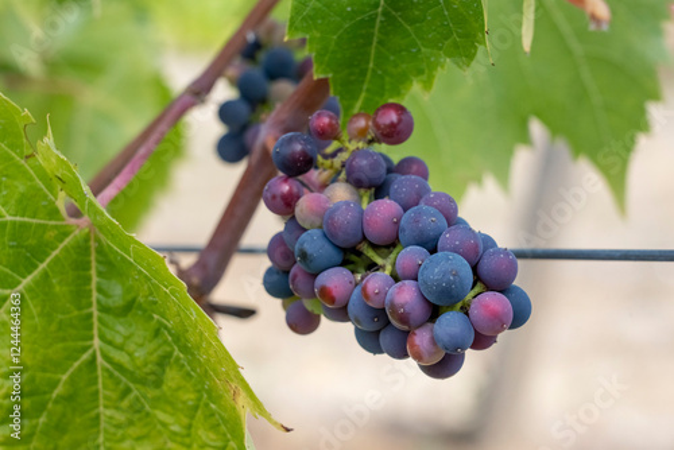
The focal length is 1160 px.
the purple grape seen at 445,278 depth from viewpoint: 26.0 cm
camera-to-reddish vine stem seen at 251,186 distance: 34.3 cm
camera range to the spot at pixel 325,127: 29.5 cm
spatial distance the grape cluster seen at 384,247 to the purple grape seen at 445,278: 3.0 cm
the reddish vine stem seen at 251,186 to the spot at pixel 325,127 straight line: 5.5 cm
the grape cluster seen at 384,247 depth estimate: 28.6 cm
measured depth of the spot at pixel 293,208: 29.4 cm
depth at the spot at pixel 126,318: 31.3 cm
